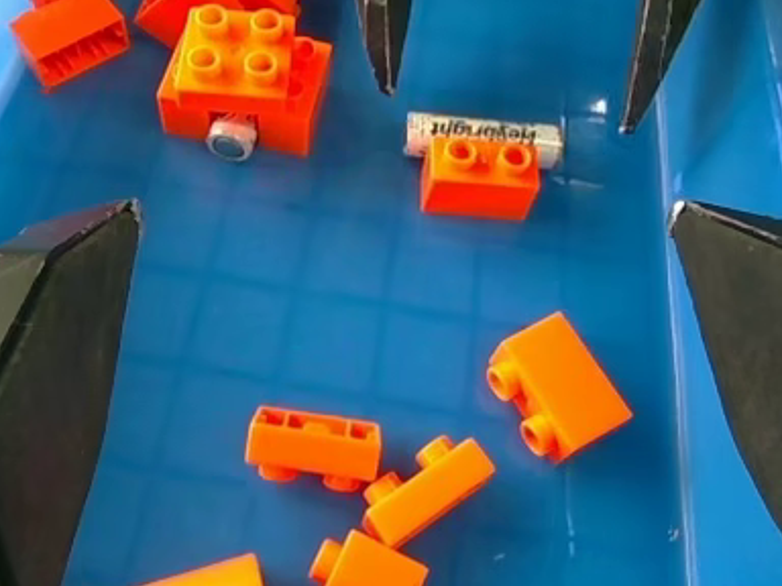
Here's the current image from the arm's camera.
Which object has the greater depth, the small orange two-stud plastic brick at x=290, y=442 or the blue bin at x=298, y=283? The blue bin.
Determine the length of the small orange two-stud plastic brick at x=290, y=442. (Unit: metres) 0.030 m.
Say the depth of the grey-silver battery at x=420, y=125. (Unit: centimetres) 23.0 cm.
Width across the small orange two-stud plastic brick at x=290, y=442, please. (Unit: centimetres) 1.3 cm.
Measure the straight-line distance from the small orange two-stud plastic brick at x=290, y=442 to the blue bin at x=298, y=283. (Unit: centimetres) 4.7 cm.
